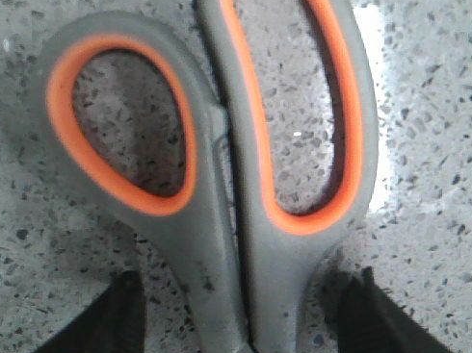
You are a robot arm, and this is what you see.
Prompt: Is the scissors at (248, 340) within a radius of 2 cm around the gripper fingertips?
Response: Yes

